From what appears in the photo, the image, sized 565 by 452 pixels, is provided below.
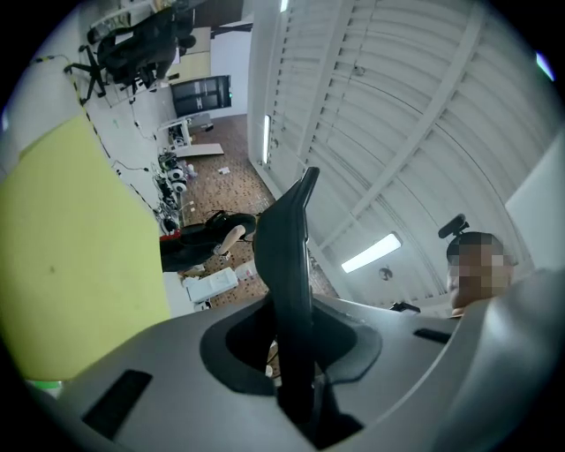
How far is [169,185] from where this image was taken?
8.203 feet

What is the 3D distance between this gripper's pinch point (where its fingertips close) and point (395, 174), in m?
1.824

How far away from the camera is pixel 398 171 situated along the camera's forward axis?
3.922 feet

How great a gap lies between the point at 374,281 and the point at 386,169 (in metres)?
1.912

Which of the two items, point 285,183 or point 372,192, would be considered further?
point 285,183

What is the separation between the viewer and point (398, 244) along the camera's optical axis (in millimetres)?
1140

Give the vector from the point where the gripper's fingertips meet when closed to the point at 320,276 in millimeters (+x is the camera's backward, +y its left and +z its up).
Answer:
(-2543, -740, -990)

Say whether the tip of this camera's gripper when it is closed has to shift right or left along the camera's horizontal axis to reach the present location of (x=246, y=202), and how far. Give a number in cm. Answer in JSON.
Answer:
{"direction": "left", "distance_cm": 96.6}

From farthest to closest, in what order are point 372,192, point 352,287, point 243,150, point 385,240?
point 243,150, point 352,287, point 372,192, point 385,240

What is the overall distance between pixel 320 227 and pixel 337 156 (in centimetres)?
158.1

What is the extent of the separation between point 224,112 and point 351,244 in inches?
343.23

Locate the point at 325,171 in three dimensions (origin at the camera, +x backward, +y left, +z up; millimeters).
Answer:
(-2231, -733, 986)

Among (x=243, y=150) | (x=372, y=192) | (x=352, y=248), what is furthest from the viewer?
(x=243, y=150)

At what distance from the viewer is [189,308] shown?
5.234 feet

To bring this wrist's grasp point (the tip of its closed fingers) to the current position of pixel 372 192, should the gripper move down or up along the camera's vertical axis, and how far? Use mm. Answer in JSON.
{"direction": "up", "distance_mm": 474}

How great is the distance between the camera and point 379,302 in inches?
81.62

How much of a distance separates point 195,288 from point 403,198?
3.242m

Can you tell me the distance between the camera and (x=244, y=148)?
14.831 feet

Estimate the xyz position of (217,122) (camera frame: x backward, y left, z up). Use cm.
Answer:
(-545.7, 343.6, 542.1)

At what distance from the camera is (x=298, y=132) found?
2343mm

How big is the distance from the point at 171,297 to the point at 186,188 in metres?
3.071

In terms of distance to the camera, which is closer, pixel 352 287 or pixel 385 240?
pixel 385 240

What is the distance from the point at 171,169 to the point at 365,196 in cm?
408.2

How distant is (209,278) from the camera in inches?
78.26

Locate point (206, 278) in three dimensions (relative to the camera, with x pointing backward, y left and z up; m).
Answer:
(-1.976, 1.305, -0.865)

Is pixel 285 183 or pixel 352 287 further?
pixel 285 183

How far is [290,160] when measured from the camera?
2.975 metres
